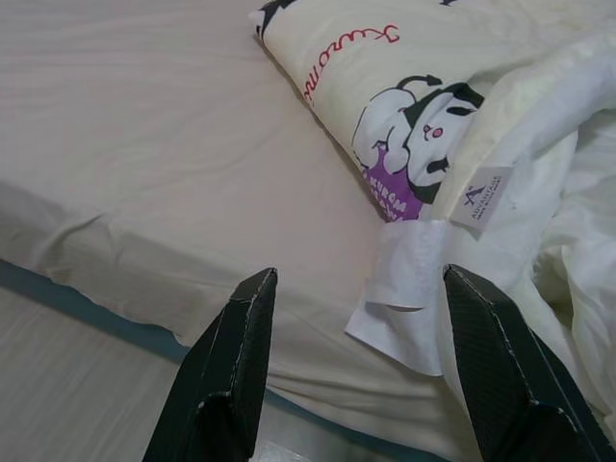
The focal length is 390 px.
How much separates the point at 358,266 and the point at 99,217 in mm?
245

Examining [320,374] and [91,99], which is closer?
[320,374]

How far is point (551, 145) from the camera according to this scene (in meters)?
0.255

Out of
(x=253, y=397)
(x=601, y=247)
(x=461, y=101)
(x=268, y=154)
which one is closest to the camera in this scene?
(x=253, y=397)

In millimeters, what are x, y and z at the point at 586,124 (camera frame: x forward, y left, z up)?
(335, -236, 94)

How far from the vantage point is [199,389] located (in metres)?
0.070

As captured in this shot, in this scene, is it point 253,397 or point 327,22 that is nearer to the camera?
point 253,397

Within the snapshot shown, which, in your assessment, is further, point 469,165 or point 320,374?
point 320,374

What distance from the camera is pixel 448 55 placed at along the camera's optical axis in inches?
15.65

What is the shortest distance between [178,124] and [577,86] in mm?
381

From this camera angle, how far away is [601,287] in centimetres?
20.4

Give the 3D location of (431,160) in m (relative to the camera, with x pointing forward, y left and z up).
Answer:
(0.317, -0.097, 0.059)

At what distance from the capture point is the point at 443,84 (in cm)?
36.1

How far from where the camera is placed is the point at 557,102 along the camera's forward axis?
255mm

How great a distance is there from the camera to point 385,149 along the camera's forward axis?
0.341m

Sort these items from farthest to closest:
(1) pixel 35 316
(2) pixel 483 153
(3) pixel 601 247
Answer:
(1) pixel 35 316 → (2) pixel 483 153 → (3) pixel 601 247

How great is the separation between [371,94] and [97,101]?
32.8cm

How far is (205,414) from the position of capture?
0.223 ft

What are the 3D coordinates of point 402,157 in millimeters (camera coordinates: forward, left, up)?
(331, -76, 64)

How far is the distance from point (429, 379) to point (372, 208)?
163 mm

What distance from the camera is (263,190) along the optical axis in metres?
0.391

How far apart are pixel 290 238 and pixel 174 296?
4.86 inches

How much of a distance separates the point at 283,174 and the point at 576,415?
36.0 cm
